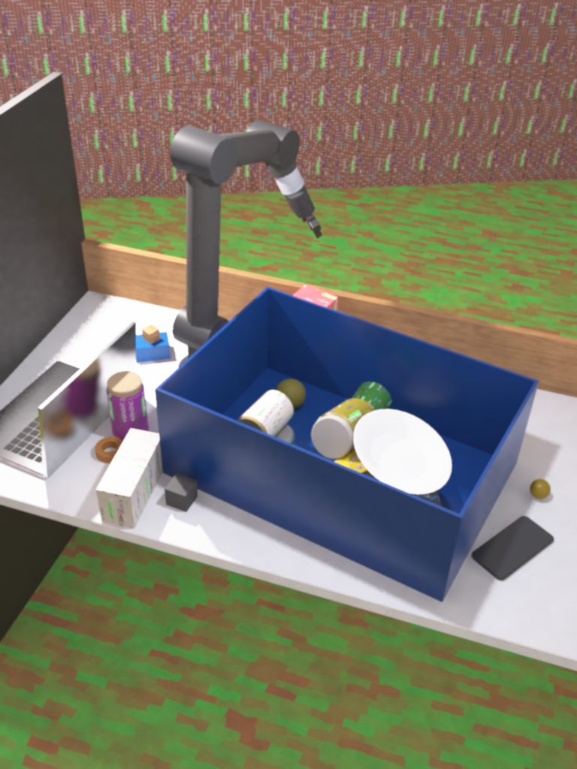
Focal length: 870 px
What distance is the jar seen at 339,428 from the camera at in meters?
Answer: 1.56 meters
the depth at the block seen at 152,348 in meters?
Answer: 1.98 meters
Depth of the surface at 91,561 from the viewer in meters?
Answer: 2.39 meters
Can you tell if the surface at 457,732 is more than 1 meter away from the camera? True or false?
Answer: true
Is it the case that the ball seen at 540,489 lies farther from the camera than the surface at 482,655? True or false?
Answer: false
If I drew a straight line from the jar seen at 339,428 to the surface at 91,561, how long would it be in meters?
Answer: 1.13 meters
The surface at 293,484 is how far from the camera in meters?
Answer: 1.54 meters
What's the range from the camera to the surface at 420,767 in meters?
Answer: 1.97 meters
